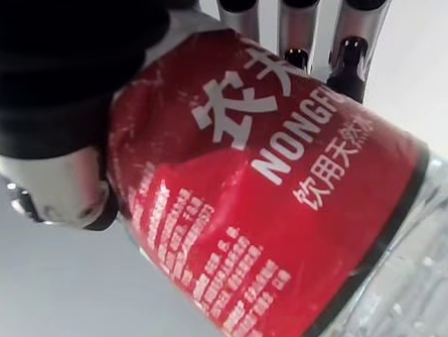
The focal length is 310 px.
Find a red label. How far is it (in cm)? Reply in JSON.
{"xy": [260, 184], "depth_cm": 7.2}
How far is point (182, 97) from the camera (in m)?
0.078
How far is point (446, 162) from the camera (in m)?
0.079
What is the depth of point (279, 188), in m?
0.071
